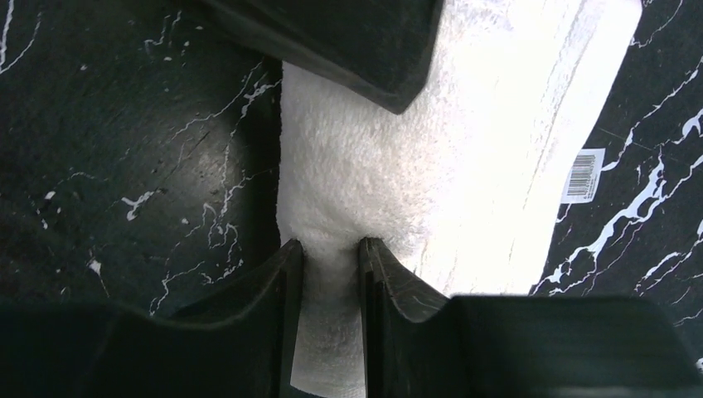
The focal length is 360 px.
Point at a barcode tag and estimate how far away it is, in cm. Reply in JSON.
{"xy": [584, 174], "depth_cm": 19.1}
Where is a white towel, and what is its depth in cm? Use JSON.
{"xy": [438, 178], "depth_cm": 13.7}
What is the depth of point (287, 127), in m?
0.133
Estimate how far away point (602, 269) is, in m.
0.217
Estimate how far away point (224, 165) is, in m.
0.152
